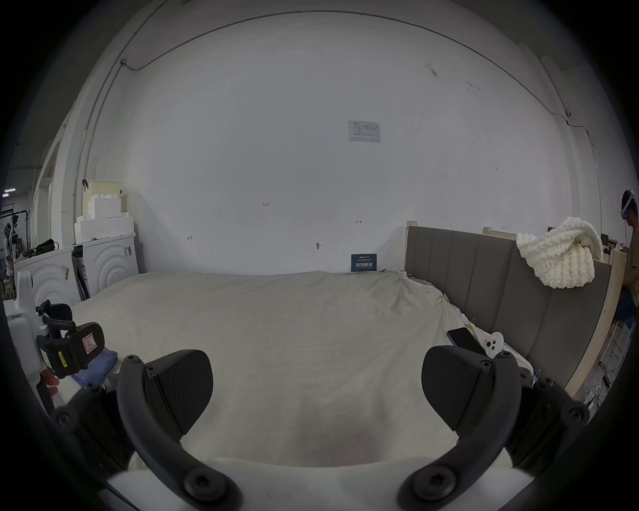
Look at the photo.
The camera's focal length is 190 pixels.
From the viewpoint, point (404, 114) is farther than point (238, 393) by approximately 28.8 inches.
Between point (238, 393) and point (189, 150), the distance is 62.8 inches.
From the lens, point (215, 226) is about 47.6 inches away.
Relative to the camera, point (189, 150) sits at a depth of 42.8 inches.
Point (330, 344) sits 19.5 inches from the camera.
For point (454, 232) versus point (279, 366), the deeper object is point (454, 232).
